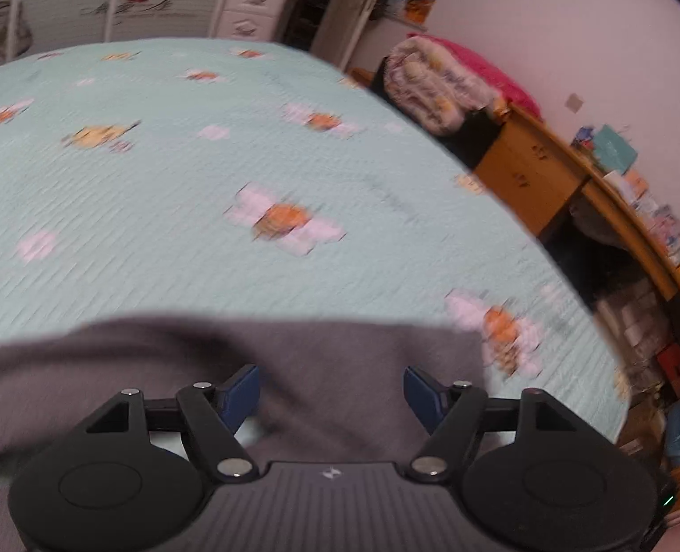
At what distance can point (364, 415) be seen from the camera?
23.4 cm

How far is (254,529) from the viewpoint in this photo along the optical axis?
44 mm

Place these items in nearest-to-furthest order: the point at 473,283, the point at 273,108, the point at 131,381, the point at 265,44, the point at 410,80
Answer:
the point at 131,381
the point at 473,283
the point at 273,108
the point at 265,44
the point at 410,80

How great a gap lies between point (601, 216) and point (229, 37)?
2.252 m

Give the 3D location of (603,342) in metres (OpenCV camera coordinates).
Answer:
(0.570, 0.134, 0.534)

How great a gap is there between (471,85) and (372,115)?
67.4cm

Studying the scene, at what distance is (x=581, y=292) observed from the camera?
1.157 metres

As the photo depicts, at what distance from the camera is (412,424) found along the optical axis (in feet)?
0.775

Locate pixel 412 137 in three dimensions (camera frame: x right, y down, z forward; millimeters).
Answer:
(195, -372, 814)

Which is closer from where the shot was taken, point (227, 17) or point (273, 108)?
point (273, 108)

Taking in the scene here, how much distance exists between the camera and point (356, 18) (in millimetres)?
1863

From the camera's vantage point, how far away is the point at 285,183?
1.529 feet

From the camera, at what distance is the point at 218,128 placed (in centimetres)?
51.4

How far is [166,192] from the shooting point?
0.366 metres

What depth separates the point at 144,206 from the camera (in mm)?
338

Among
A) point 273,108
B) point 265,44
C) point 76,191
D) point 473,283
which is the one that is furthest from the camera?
point 265,44

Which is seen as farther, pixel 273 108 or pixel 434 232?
pixel 273 108

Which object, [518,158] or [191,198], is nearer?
[191,198]

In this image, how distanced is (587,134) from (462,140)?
29.26 inches

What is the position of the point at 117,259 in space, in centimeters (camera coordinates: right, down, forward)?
(-22.5, -1.9, 28.0)

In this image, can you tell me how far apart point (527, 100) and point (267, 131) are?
4.206 ft

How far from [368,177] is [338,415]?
0.444m

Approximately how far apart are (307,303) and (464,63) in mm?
1437
